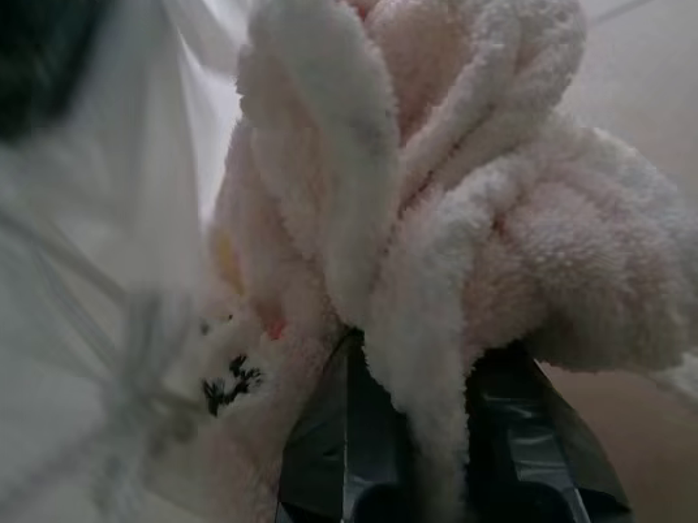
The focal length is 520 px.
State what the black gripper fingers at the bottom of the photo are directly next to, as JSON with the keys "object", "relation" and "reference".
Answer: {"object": "black gripper fingers", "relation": "next to", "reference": "fluffy pinkish-white cloth"}
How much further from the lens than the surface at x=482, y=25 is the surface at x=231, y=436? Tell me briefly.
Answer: Around 2.1 centimetres deeper.
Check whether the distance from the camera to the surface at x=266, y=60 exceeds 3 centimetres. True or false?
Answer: True
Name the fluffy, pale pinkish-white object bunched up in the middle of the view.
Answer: a towel or similar fluffy cloth
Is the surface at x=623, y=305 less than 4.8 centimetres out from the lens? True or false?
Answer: False
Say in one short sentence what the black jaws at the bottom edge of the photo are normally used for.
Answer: They are used for gripping and holding objects.
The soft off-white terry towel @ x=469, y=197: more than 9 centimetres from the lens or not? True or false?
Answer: False
